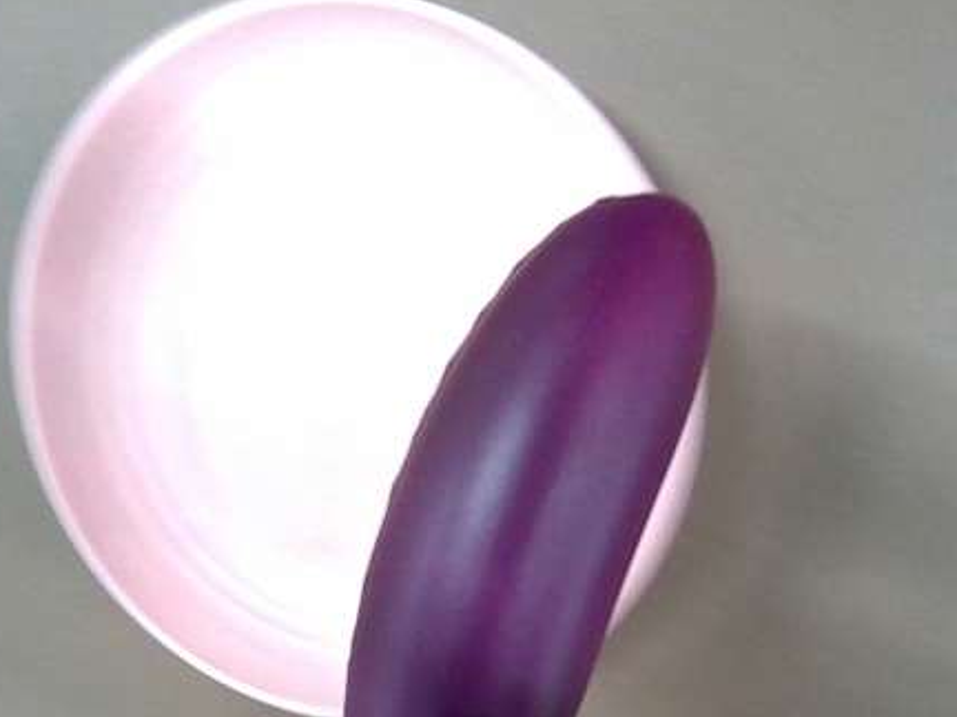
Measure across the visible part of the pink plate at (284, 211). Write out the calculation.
Real size ≈ 19.0 cm
Opposite edges: (106, 584), (445, 11)
Size in the image = sqrt((445 - 106)^2 + (584 - 11)^2) = 666 px
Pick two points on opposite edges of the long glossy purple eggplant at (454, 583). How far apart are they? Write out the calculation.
Real size ≈ 3.7 cm
Opposite edges: (373, 560), (605, 627)
Size in the image = sqrt((605 - 373)^2 + (627 - 560)^2) = 241 px
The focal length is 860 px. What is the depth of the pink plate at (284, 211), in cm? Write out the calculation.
Distance from the camera = focal length * real size / size in the image = 860 * 19.0 / 666 = 24.5 cm
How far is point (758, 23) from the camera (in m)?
0.214
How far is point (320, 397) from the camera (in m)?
0.257
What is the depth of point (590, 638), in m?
0.132
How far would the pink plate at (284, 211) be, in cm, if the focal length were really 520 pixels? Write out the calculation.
Distance from the camera = focal length * real size / size in the image = 520 * 19.0 / 666 = 14.8 cm
